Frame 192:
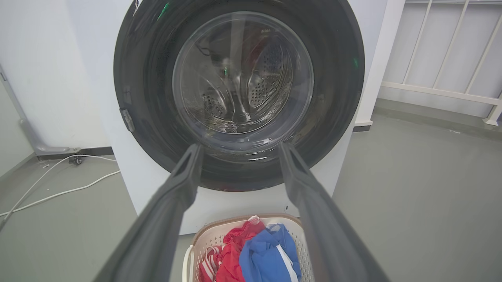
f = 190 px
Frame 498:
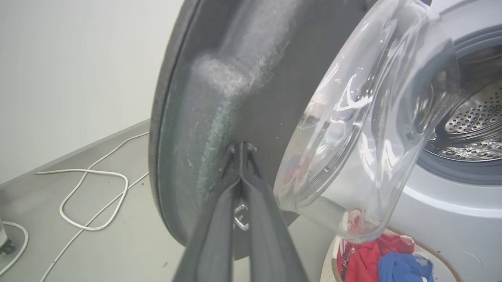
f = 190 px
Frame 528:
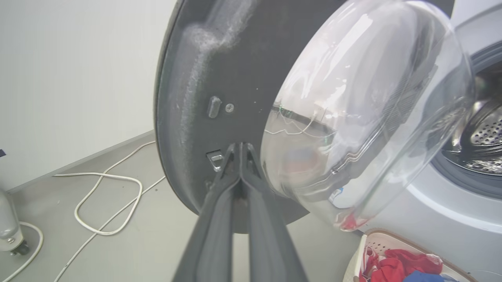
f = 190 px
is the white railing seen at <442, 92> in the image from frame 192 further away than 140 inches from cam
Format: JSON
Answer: {"answer": false}
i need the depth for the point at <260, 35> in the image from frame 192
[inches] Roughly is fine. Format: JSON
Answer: {"answer_in": 15}
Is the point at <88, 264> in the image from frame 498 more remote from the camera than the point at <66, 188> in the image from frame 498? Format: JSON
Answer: {"answer": false}
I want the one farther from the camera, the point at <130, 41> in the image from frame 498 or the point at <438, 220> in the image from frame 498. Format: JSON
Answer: {"answer": "point at <130, 41> in the image from frame 498"}
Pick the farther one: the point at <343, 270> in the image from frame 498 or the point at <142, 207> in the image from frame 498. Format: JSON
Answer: {"answer": "point at <142, 207> in the image from frame 498"}
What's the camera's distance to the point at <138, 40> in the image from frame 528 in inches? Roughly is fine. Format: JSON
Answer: {"answer_in": 27}
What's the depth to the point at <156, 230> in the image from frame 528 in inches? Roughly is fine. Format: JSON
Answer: {"answer_in": 23}
